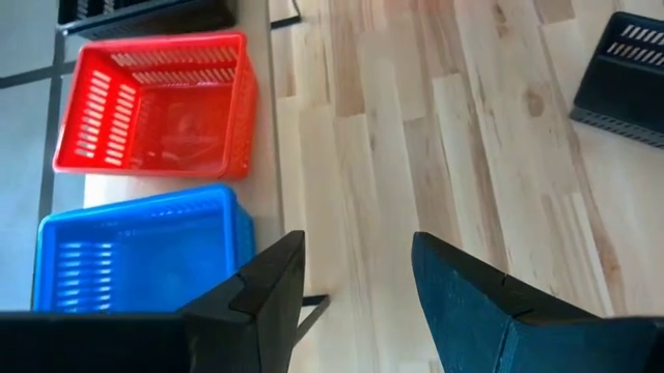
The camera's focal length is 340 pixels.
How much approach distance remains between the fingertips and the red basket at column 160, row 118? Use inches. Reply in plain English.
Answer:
In the gripper's forward direction, the gap from the tips to the red basket at column 160, row 118 measures 9in.
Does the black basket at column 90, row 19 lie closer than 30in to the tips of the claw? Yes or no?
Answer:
Yes.
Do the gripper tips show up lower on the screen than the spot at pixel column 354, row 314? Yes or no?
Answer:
No.
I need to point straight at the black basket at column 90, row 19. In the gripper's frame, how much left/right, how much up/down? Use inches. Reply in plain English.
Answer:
To line the gripper up with the black basket at column 90, row 19 in its own frame, it should move 9in left and 4in up.
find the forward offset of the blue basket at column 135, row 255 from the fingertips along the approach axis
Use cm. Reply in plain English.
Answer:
The blue basket at column 135, row 255 lies ahead of the gripper tips, along the gripper axis, by 16cm.
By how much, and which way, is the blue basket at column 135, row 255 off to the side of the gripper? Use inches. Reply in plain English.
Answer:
Lining my fingers up with the blue basket at column 135, row 255 takes a sideways move of 7in left.
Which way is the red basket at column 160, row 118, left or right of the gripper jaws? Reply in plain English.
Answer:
To center on the red basket at column 160, row 118, the arm must translate left.
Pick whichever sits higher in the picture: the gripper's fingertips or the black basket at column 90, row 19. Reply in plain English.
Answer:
The black basket at column 90, row 19 is higher in the picture.
